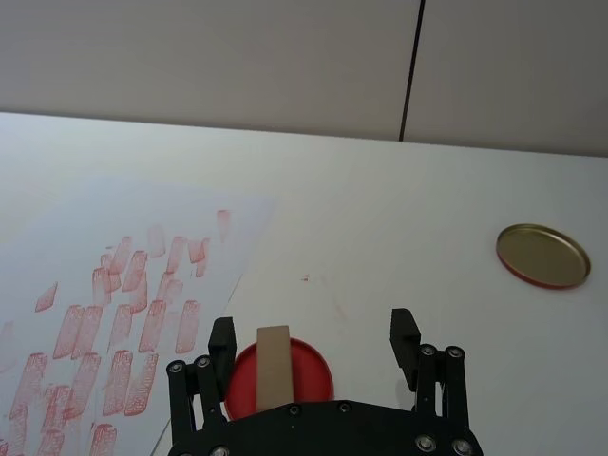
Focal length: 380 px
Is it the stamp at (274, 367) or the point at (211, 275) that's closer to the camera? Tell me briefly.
The stamp at (274, 367) is closest.
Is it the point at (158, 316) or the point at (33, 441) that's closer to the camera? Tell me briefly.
The point at (33, 441) is closest.
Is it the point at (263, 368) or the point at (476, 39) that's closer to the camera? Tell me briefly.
The point at (263, 368) is closest.
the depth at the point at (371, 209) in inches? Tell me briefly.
That's 13.6 inches.
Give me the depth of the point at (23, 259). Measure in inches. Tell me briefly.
About 12.5 inches.
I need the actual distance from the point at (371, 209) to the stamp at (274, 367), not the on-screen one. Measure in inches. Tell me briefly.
Somewhere around 7.3 inches.
